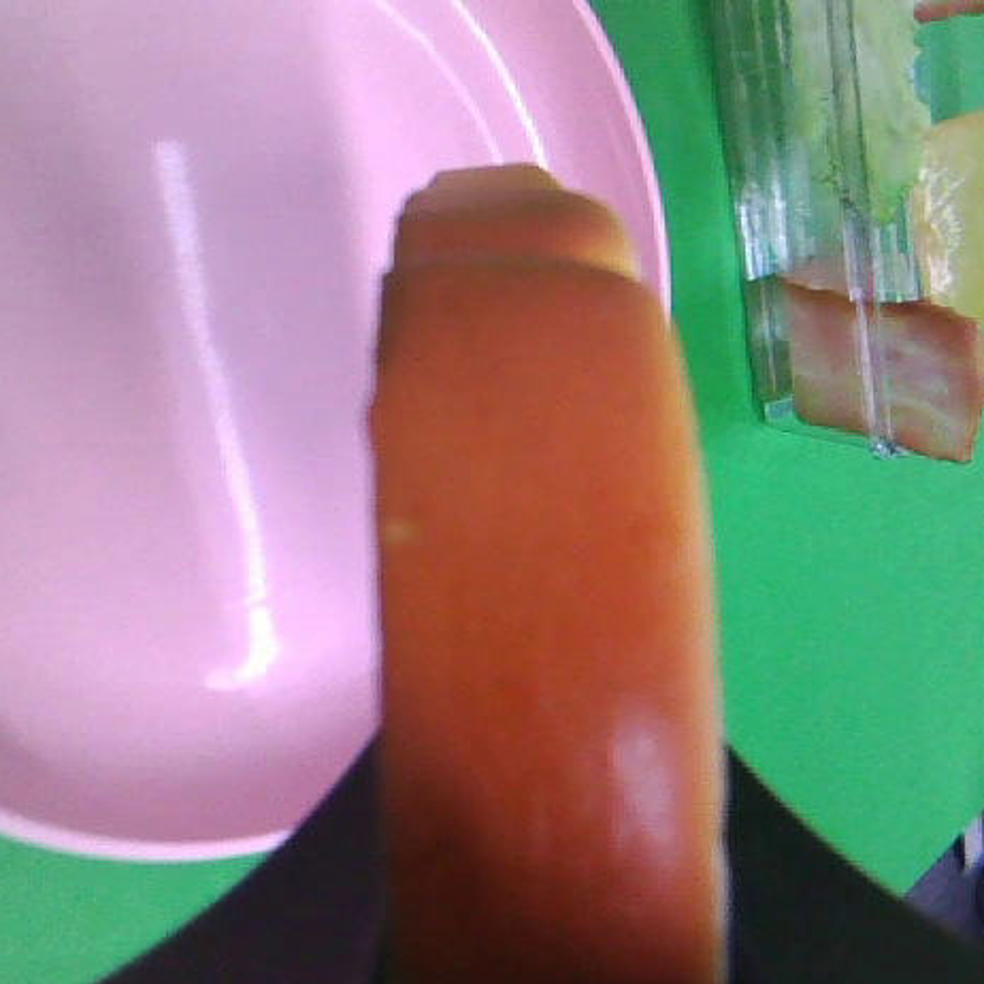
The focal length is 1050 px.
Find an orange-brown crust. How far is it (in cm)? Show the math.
Position in the image: (544, 642)
Endpoints: (379, 601), (711, 590)
Apparent size = sqrt((711 - 379)^2 + (601 - 590)^2) = 332 px
True size: about 2.0 cm
Distance from the camera = focal length * true size / apparent size = 1050 * 2.0 / 332 = 6.3 cm
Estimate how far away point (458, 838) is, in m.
0.060
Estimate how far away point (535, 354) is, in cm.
6.4
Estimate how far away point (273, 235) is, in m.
0.228
